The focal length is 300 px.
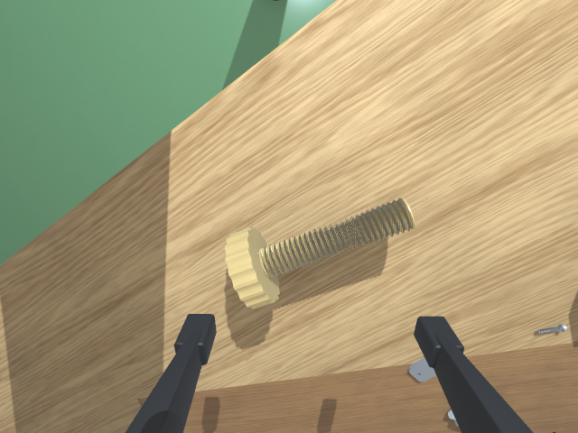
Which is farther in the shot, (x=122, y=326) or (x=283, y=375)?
(x=283, y=375)

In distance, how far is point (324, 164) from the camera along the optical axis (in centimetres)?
18.2

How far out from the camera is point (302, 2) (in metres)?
0.903

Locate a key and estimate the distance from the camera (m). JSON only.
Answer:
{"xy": [422, 371], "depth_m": 0.254}

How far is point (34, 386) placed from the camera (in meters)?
0.264

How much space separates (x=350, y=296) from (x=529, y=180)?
0.454 feet

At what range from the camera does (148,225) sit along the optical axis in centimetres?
19.8

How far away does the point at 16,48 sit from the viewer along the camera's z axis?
0.949 m

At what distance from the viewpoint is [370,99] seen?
16.6 cm

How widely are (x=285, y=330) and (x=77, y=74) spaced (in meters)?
1.163

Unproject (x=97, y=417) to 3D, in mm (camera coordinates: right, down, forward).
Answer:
(-183, 191, 283)

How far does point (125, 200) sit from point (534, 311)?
31.0cm

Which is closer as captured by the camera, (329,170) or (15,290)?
(329,170)

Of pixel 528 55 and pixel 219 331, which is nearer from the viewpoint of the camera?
pixel 528 55

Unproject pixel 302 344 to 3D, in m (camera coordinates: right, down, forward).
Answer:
(0.012, 0.105, 0.245)

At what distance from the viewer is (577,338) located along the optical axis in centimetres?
24.4

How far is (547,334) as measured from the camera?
242 mm

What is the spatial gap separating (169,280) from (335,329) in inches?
5.27

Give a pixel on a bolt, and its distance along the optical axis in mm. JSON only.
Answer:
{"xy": [304, 249], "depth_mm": 171}
